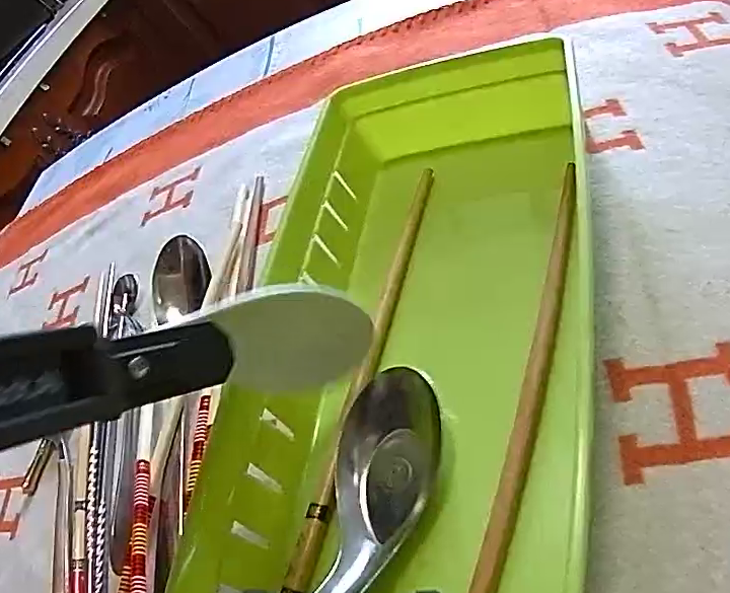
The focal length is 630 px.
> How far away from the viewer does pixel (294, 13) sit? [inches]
About 41.6 inches from the camera.
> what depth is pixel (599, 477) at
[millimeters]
I'd estimate 173 millimeters.
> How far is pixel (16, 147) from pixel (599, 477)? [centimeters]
Straight line: 79.4 centimeters.
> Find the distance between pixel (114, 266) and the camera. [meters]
Roughly 0.396 meters from the viewpoint.
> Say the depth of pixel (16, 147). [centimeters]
It's 71.2 centimeters away.
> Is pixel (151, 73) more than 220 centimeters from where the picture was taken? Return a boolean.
false
